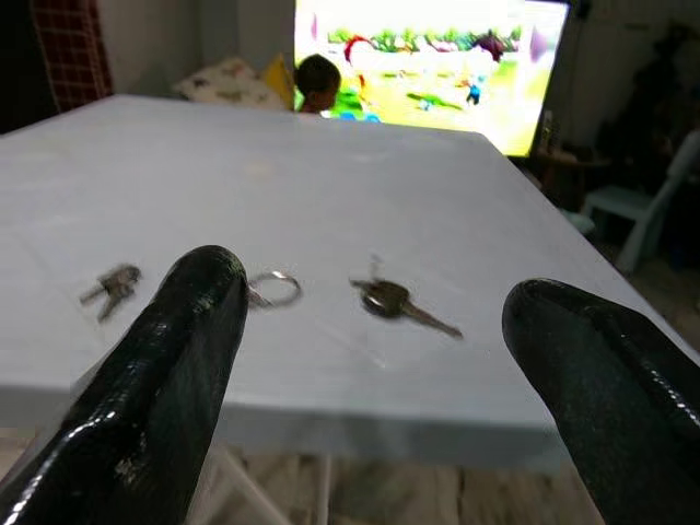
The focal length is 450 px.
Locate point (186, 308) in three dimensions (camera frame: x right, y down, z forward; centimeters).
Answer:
(-2.8, 0.8, 7.3)

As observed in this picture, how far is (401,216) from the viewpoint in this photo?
0.499 meters

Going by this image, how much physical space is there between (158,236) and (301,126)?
0.535 m

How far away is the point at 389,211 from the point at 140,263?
0.263 meters

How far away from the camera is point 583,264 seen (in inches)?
16.64

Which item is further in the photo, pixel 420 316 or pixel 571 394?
pixel 420 316

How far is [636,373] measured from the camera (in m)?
0.066

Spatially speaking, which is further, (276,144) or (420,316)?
(276,144)

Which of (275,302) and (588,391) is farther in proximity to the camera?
(275,302)

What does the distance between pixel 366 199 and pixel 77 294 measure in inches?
12.52

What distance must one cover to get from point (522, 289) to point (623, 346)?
0.103ft

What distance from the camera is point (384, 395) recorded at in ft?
0.882

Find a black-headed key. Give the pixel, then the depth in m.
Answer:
(385, 298), 0.332 m

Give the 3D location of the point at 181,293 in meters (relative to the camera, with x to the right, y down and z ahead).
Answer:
(-0.030, 0.005, 0.077)

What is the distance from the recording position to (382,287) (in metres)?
0.343

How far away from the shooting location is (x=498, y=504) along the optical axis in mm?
923

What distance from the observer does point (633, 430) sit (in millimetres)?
66

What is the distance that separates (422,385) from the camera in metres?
0.277
